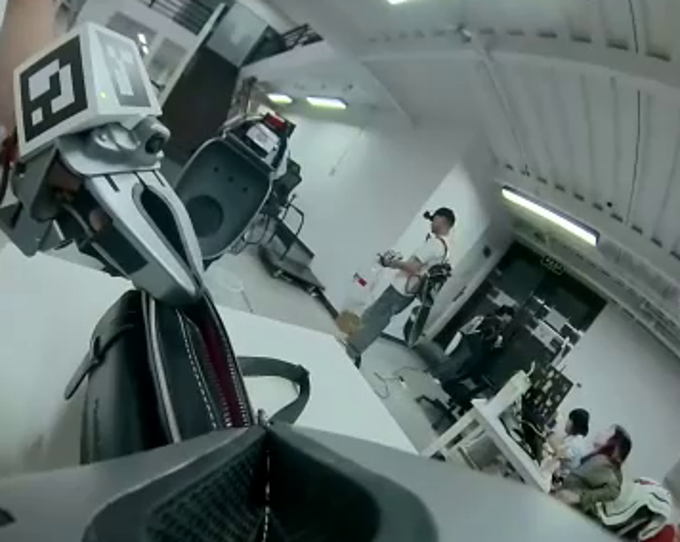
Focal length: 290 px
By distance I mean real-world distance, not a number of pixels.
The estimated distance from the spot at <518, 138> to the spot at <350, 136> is 2.47 metres.
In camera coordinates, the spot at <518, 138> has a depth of 2.79 metres.
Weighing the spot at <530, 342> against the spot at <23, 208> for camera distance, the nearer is the spot at <23, 208>.
